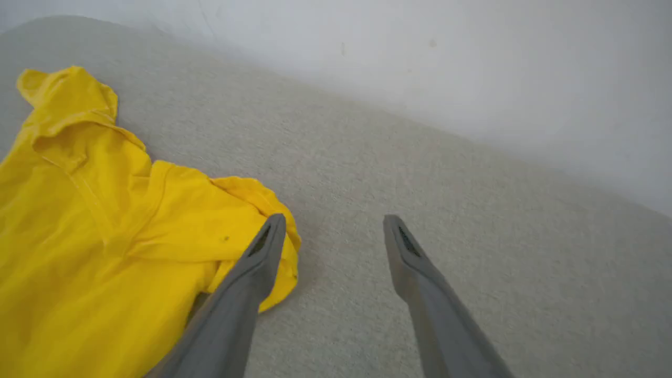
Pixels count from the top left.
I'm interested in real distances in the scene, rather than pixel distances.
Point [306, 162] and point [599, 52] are 0.335 meters apart.
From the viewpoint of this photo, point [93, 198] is 0.209 meters away.
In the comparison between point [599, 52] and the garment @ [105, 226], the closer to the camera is the garment @ [105, 226].
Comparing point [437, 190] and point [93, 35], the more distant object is point [93, 35].
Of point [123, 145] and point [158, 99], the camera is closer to point [123, 145].
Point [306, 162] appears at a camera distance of 0.260 meters.
